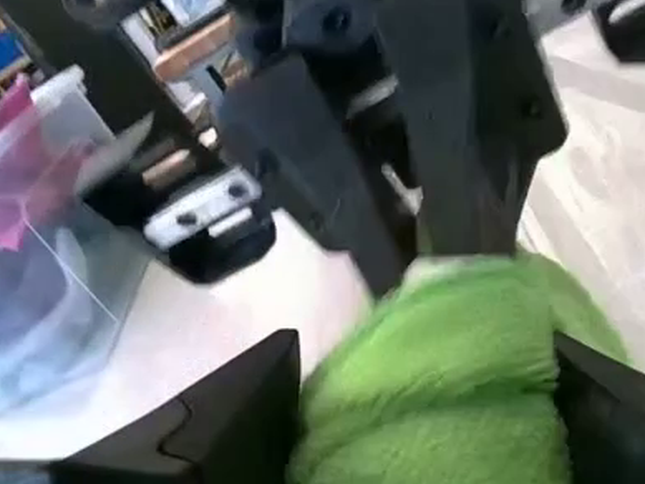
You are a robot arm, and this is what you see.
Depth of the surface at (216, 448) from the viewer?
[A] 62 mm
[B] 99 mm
[A]
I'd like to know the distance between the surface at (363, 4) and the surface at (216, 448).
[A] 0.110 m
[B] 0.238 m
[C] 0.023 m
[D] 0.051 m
[A]
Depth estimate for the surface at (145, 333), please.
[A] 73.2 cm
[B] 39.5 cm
[B]
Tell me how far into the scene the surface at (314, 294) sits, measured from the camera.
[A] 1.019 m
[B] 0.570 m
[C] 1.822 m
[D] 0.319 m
[D]
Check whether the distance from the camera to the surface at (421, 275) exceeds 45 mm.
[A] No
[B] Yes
[B]
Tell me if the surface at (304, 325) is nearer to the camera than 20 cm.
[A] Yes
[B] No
[B]
